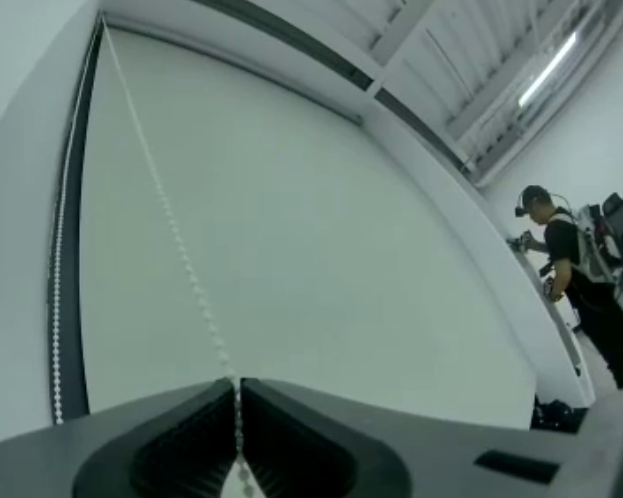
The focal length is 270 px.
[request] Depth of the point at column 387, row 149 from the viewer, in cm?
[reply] 148.8 cm
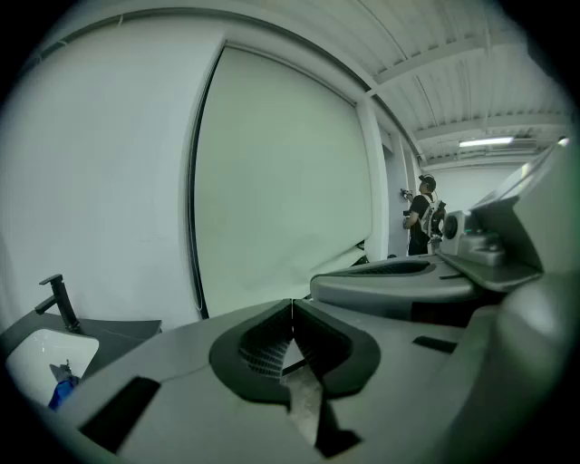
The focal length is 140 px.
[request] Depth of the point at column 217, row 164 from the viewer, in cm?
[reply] 55.1 cm
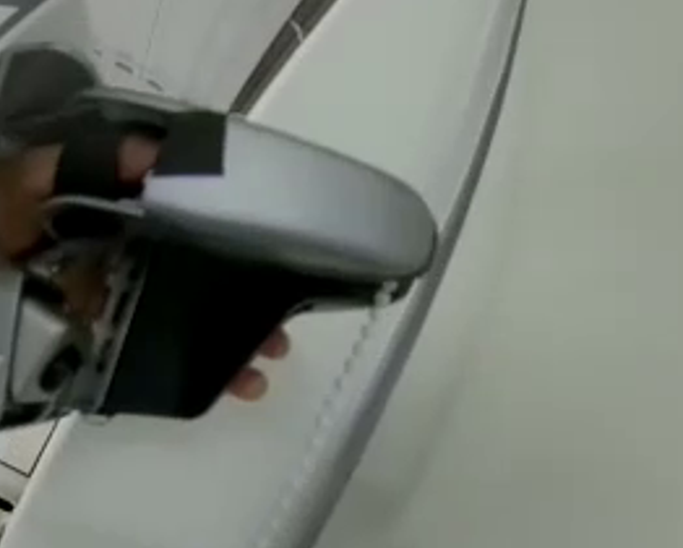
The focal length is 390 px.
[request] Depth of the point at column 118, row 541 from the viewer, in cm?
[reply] 13.6 cm
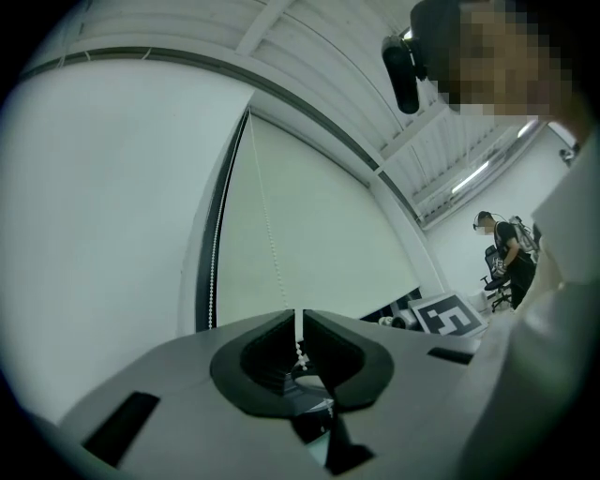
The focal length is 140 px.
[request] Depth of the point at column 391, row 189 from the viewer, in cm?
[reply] 183.3 cm
